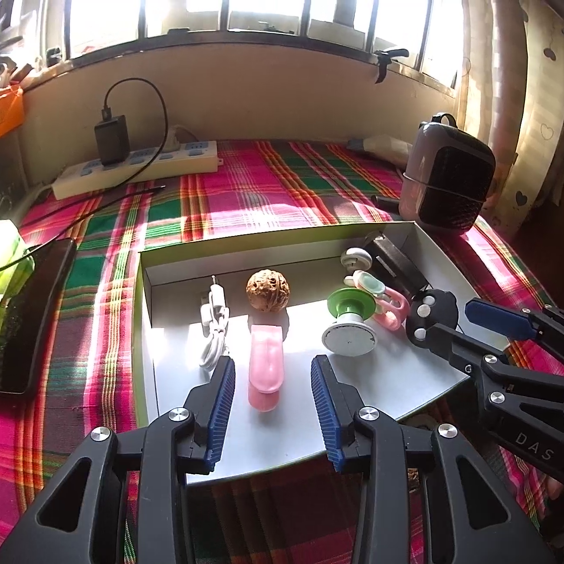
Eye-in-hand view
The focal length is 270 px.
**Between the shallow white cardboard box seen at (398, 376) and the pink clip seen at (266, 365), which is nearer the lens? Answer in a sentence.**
Out of the pink clip seen at (266, 365) and the shallow white cardboard box seen at (398, 376), closest to the camera is the pink clip.

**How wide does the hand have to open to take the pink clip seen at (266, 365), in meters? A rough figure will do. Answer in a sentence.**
The estimated width of the pink clip seen at (266, 365) is 0.02 meters.

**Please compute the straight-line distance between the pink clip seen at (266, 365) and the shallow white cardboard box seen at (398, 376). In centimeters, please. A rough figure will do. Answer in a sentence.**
The actual distance between the pink clip seen at (266, 365) and the shallow white cardboard box seen at (398, 376) is close to 9 centimeters.

